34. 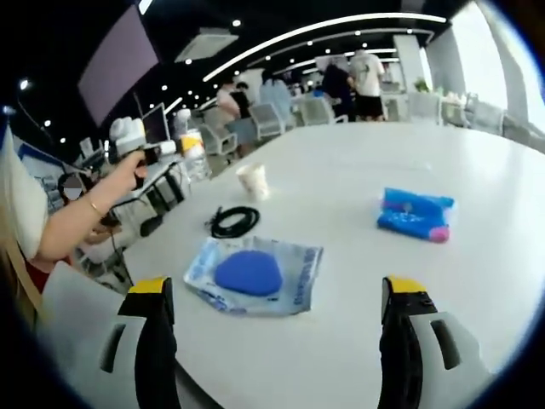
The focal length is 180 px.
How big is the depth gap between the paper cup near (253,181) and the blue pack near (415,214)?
181 mm
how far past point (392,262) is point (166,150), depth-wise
94 mm
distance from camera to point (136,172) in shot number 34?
273 mm
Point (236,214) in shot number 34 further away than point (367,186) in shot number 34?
Yes
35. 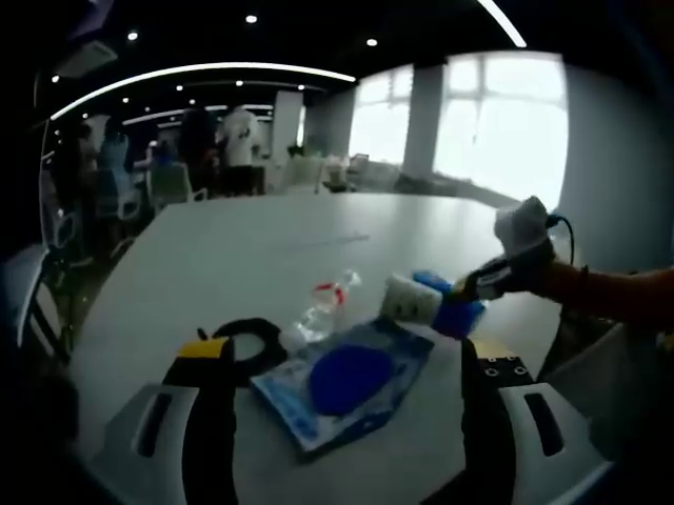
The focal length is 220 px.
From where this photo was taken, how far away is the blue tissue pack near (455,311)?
292 mm
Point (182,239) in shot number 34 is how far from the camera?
386 mm
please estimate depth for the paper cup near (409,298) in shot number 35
296 mm
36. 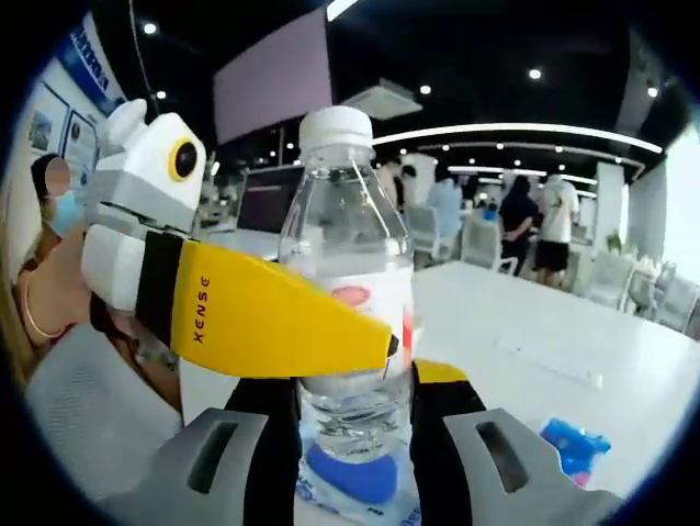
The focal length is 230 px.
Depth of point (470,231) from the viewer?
2342 mm
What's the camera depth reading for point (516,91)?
1893 mm
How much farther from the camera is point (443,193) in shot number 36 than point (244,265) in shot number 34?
2517 mm
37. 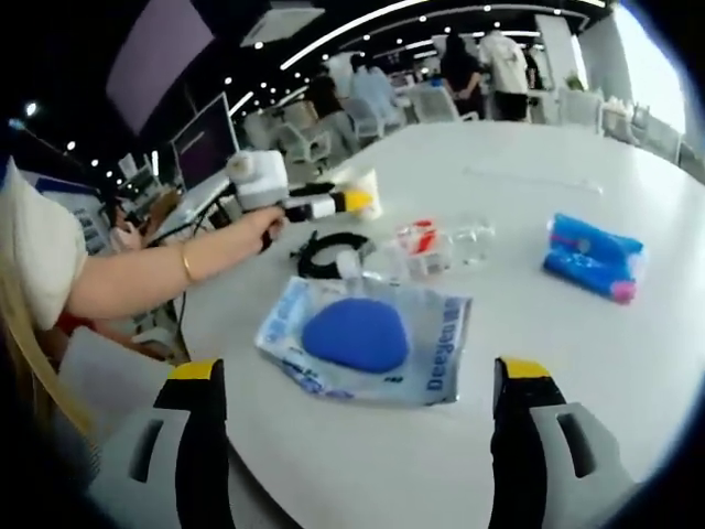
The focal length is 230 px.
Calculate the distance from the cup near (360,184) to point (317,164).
2646 mm
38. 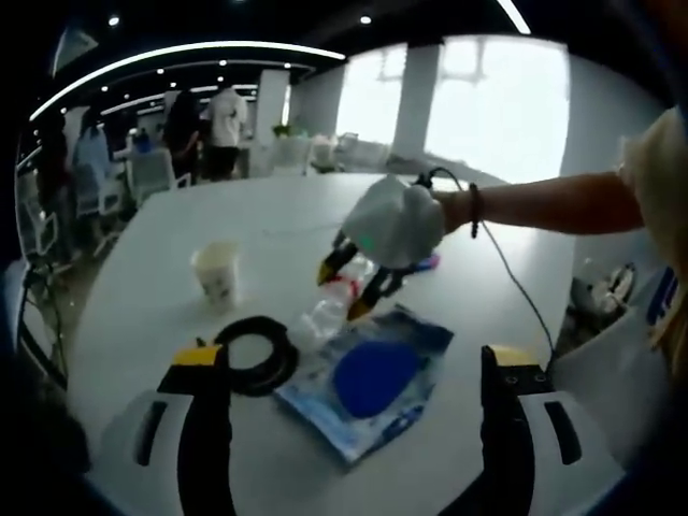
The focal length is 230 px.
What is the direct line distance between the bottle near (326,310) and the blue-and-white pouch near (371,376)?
96 mm
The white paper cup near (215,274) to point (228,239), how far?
240 mm
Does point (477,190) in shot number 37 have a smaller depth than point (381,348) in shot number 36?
No
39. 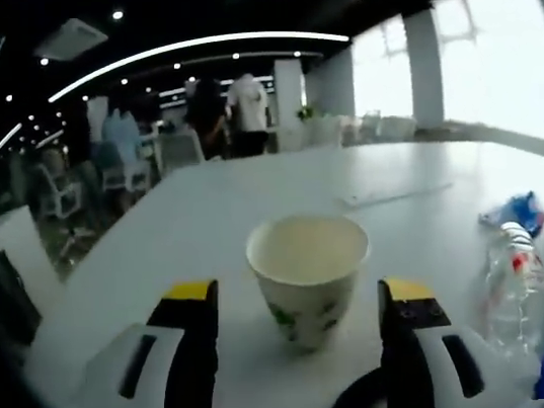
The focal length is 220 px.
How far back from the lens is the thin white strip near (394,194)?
350 mm
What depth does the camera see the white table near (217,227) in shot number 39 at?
318 mm
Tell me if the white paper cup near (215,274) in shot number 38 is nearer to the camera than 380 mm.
Yes
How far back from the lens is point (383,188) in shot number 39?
385 mm
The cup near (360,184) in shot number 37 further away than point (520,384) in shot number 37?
Yes
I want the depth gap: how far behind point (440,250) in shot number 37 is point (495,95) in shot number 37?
1435 mm
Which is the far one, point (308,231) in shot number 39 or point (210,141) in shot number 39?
Point (210,141) in shot number 39
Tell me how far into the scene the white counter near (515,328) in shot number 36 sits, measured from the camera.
466 mm
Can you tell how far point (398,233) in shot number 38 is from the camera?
175 mm
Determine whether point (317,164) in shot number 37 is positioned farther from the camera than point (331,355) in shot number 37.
Yes
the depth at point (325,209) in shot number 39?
335 mm
